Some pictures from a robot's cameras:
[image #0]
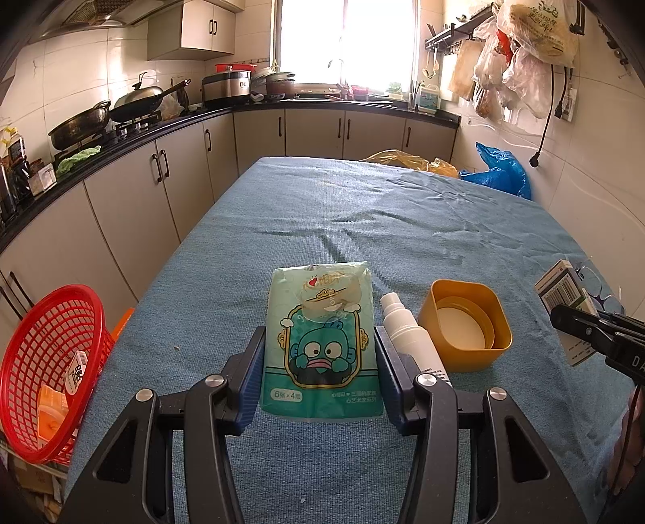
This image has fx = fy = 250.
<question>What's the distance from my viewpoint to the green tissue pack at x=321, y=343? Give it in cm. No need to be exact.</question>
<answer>It's 10 centimeters away.</answer>
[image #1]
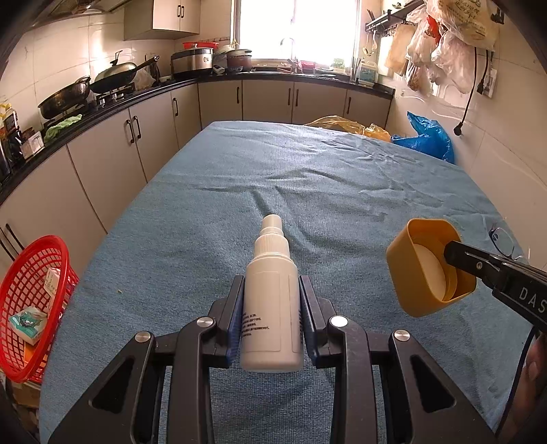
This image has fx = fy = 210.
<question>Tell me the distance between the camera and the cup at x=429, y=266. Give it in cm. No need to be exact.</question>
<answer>Close to 12 centimeters.</answer>
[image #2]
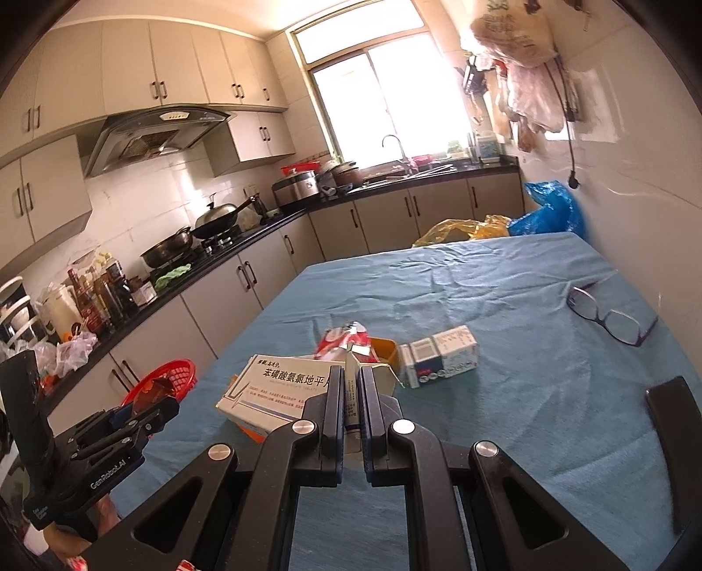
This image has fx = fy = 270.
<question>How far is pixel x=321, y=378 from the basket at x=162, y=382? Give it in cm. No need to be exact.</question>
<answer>It comes to 15 centimeters.</answer>
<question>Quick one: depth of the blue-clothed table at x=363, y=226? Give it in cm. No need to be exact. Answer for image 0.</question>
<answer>28 centimeters or so.</answer>
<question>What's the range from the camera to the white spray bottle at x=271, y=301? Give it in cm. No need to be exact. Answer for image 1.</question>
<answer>Somewhere near 9 centimeters.</answer>
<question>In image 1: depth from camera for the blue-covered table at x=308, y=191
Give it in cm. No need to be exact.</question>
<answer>25 centimeters from the camera.</answer>
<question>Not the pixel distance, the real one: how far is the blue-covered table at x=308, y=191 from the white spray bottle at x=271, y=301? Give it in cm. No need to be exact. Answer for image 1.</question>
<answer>Around 18 centimeters.</answer>
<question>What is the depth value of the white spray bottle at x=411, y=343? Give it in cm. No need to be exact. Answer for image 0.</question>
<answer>About 13 centimeters from the camera.</answer>
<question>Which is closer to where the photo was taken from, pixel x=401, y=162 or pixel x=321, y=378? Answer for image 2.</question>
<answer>Pixel x=321, y=378 is closest.</answer>
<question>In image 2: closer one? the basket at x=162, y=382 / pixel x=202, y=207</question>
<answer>That would be the basket at x=162, y=382.</answer>
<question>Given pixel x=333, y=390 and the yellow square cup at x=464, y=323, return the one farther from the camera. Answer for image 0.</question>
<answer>The yellow square cup at x=464, y=323, I'd say.</answer>
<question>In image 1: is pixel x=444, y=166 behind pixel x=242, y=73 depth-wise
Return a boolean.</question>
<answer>False</answer>
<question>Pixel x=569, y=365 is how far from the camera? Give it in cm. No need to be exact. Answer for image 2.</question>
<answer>The camera is 20 centimeters from pixel x=569, y=365.</answer>
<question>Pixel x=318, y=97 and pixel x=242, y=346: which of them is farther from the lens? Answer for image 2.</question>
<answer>Pixel x=318, y=97 is more distant.</answer>
